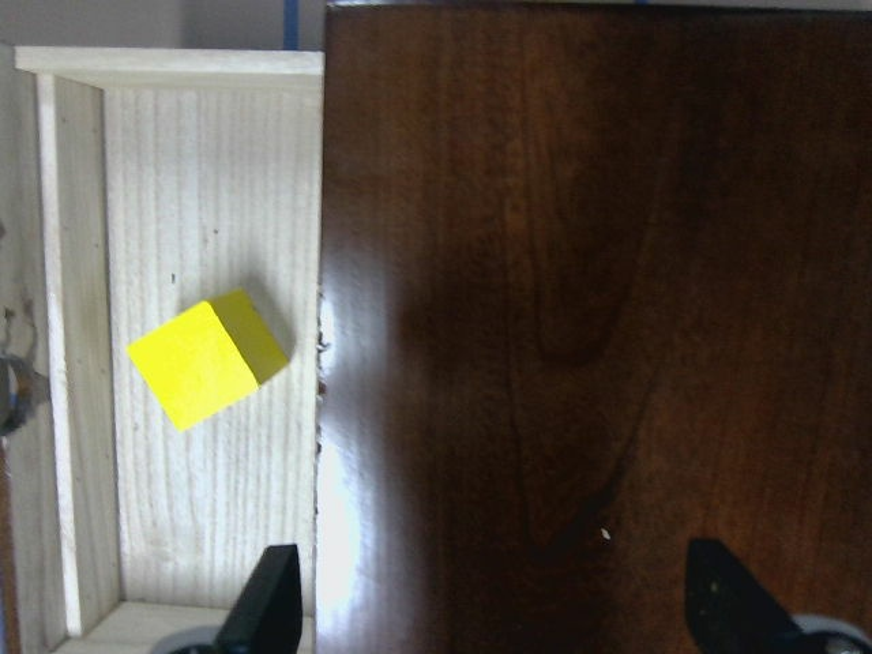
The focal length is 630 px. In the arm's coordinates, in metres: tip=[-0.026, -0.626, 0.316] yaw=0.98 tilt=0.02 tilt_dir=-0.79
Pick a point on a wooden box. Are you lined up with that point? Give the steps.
Wooden box: pixel (161, 169)
Where the gripper would land: (471, 432)
Error right in the image ≈ -0.161 m
Error up in the image ≈ 0.122 m
Image right, in the arm's axes = (cos(yaw), sin(yaw)) = (cos(0.98), sin(0.98)) = (0.557, 0.830)
Image up, in the arm's axes = (-sin(yaw), cos(yaw)) = (-0.830, 0.557)
Move = error right · image right + error up · image up = -0.161 · (0.557, 0.830) + 0.122 · (-0.830, 0.557) = (-0.191, -0.066) m
Goal = tip + move = (-0.026, -0.626) + (-0.191, -0.066) = (-0.217, -0.692) m
Length of the move = √((-0.191)² + (-0.066)²) = 0.202 m
Lined up (within 0.02 m)? 0.202 ≥ 0.02, so no
